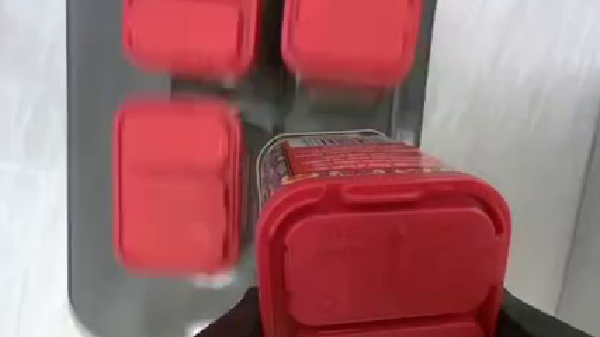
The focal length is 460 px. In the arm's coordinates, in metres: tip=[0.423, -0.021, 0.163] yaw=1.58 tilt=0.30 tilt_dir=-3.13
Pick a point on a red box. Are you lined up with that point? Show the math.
Red box: at (378, 329)
Going straight down, the gripper lands at: (375, 314)
Gap right in the image ≈ -0.001 m
Gap up in the image ≈ 0.001 m
Image right, in the arm's axes = (cos(yaw), sin(yaw)) = (cos(1.58), sin(1.58)) = (-0.009, 1.000)
Image up, in the arm's axes = (-sin(yaw), cos(yaw)) = (-1.000, -0.009)
Move = gap right × image right + gap up × image up = -0.001 × (-0.009, 1.000) + 0.001 × (-1.000, -0.009) = (-0.001, -0.001) m
New position = tip + move = (0.423, -0.021) + (-0.001, -0.001) = (0.422, -0.022) m
Length of the move = √((-0.001)² + (-0.001)²) = 0.001 m
Lined up (within 0.02 m)? 0.001 < 0.02, so yes
